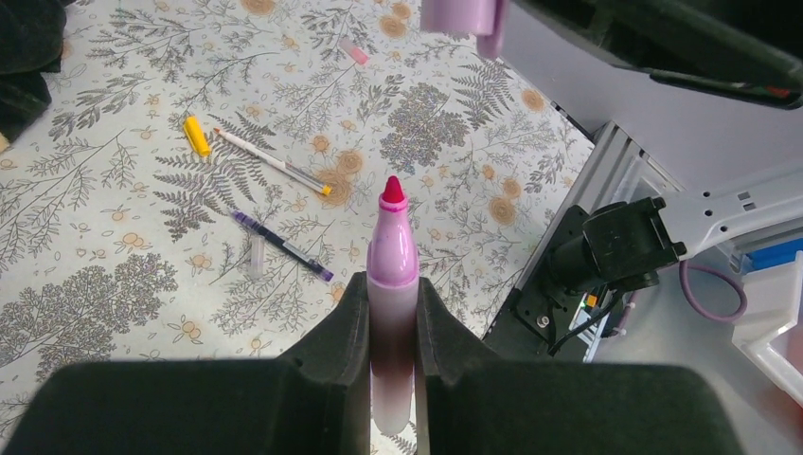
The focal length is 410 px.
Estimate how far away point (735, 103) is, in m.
0.56
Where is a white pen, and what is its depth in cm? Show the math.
Pixel: (299, 175)
Edges: (214, 129), (329, 192)
Span in pixels = sqrt((329 - 214)**2 + (192 - 129)**2) = 131 px
Actual span ~ 13.5 cm
Depth = focal length * actual span / span in pixels = 410 * 13.5 / 131 = 42.3 cm
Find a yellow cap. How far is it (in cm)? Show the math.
Pixel: (193, 132)
Edges: (187, 118), (205, 156)
Span in pixels = sqrt((205 - 187)**2 + (156 - 118)**2) = 42 px
Actual span ~ 4.4 cm
Depth = focal length * actual span / span in pixels = 410 * 4.4 / 42 = 43.0 cm
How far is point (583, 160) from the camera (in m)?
0.62
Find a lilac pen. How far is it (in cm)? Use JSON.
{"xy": [391, 246], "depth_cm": 10.4}
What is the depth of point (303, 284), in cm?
40.0
